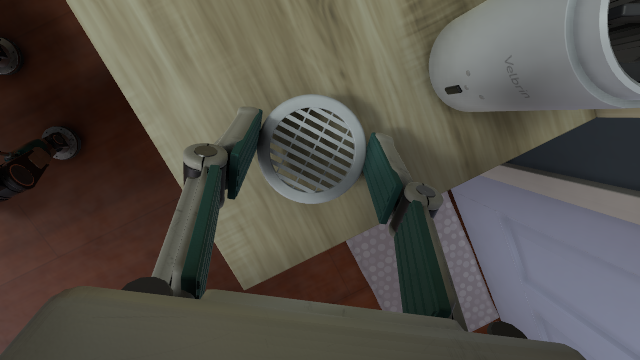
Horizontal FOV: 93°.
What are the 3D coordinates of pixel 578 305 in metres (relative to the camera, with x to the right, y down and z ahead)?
(0.569, 0.276, 0.671)

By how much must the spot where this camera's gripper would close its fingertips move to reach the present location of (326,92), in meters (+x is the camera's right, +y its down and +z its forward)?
(0.008, -0.045, 0.040)

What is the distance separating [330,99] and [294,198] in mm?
63

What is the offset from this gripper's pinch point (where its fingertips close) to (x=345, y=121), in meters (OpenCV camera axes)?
(0.018, -0.019, 0.007)

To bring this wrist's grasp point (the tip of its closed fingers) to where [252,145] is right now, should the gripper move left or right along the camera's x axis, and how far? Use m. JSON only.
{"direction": "left", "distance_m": 0.032}

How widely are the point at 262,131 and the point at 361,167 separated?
63mm

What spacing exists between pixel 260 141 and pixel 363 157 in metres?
0.062

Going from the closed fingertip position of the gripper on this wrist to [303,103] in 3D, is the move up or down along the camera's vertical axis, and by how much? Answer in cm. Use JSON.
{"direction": "up", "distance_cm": 2.8}

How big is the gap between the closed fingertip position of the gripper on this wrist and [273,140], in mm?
26

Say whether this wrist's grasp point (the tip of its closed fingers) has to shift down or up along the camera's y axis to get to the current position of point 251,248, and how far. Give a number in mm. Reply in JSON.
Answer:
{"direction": "down", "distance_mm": 67}

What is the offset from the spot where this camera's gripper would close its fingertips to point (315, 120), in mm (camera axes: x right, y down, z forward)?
(1, -19, 6)

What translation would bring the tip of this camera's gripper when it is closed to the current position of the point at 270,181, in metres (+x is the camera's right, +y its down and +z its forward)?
(-0.027, 0.017, 0.011)

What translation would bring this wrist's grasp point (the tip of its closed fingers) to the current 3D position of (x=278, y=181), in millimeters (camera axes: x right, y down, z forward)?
(-22, 17, 11)

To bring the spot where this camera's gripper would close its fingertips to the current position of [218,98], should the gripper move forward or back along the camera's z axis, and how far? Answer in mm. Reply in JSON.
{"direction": "forward", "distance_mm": 34}

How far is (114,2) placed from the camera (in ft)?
0.619

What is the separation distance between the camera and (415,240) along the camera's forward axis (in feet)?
0.365

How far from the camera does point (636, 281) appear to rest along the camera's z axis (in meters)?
0.503

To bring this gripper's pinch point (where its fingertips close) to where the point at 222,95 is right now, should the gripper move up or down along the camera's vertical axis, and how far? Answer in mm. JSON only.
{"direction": "up", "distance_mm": 41}

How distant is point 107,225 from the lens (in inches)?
37.67

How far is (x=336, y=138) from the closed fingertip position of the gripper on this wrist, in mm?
52
